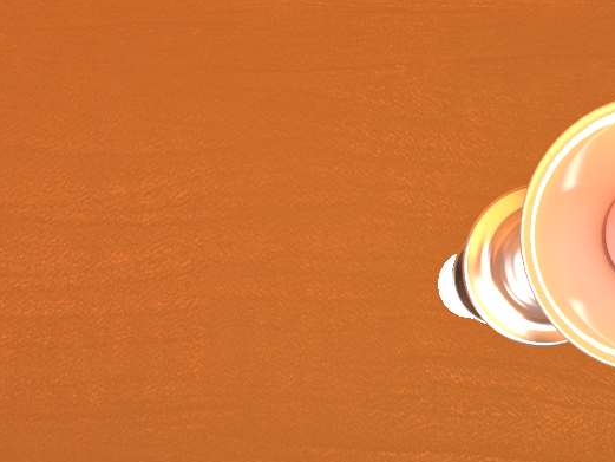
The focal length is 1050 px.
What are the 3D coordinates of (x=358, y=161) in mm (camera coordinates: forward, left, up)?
(284, -14, 19)

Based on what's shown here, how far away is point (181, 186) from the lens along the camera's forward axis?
288mm

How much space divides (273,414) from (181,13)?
11 centimetres

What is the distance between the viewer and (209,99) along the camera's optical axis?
29 centimetres

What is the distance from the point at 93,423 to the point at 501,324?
0.37 feet

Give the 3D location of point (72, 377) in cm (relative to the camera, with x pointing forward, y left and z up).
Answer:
(29, 6, -4)

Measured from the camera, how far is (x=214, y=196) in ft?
0.94

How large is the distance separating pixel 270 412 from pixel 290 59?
0.31 ft

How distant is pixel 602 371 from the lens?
0.90 ft

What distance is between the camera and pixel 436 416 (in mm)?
277

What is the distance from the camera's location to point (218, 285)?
0.29m

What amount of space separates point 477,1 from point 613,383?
11 cm

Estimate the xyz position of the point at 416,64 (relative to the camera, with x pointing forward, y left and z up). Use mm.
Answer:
(284, -29, 45)

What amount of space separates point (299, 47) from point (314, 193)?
4 centimetres

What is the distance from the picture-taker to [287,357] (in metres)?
0.28

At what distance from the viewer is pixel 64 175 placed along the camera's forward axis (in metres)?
0.29

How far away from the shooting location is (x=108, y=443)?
0.29m

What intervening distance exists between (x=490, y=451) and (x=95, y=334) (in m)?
0.11
